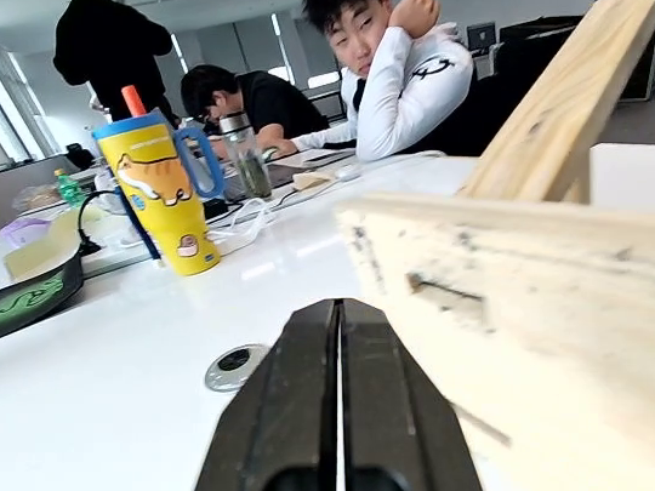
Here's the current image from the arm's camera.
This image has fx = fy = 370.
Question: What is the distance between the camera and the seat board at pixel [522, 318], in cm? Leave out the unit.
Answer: 9.2

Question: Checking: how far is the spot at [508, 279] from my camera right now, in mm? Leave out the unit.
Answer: 91

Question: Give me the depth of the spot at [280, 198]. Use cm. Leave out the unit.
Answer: 81.4

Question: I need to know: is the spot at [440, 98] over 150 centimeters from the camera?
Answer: Nope

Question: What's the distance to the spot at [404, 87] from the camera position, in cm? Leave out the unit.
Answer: 93.3

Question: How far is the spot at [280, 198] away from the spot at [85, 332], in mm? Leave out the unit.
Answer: 468

